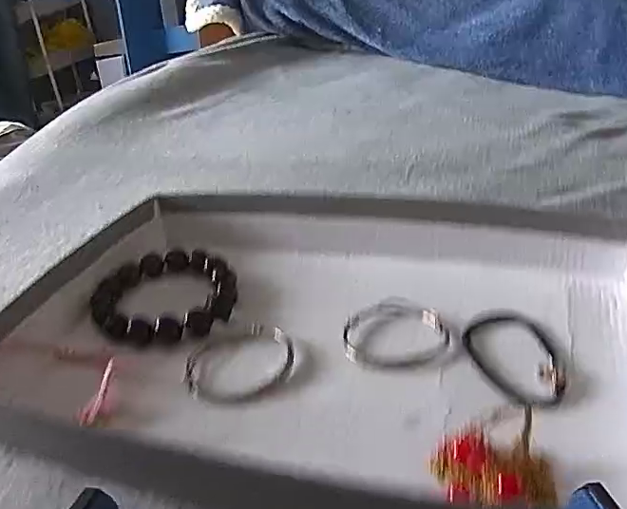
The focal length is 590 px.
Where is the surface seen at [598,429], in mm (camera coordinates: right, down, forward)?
(108, 64, 195)

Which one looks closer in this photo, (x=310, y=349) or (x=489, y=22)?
(x=310, y=349)

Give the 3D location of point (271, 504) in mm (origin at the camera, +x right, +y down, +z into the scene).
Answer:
(-13, 75, 166)

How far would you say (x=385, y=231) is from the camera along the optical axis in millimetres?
319

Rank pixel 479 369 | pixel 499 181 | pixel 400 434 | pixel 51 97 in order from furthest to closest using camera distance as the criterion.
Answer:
pixel 51 97, pixel 499 181, pixel 479 369, pixel 400 434

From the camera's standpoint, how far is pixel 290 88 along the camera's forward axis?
0.752m

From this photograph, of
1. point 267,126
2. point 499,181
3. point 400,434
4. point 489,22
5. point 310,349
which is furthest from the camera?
point 489,22

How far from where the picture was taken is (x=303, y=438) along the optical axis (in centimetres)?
21.2

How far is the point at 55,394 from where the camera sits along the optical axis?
0.813ft

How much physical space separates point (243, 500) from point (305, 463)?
0.036m

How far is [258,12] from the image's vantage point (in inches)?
38.22

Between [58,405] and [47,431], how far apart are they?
5.2cm

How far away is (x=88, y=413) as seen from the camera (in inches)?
9.00

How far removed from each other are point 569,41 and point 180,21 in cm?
155.2

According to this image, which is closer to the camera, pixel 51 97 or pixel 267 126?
pixel 267 126

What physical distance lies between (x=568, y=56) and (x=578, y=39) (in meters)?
0.031

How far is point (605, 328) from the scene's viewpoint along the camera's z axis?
9.72 inches

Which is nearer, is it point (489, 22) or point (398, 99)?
point (398, 99)

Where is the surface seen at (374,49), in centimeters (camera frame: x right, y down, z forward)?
(9.8, -34.3, 93.1)

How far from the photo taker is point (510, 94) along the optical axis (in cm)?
69.7

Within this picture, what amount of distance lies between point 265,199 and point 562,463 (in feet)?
0.723

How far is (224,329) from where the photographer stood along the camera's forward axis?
281mm

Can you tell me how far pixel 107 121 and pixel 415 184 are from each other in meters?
0.399
